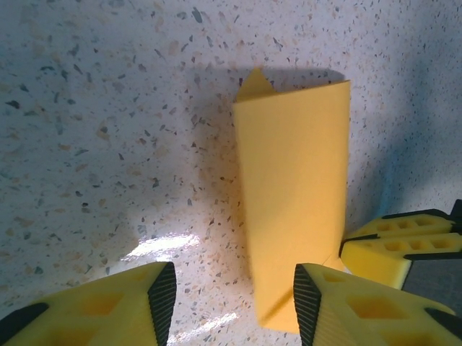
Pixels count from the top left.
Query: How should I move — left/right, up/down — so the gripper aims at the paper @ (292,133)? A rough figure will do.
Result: right 3cm, up 3cm
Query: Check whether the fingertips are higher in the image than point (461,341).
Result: yes
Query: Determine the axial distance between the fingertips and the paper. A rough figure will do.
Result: 6cm
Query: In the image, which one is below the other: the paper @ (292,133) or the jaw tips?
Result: the jaw tips
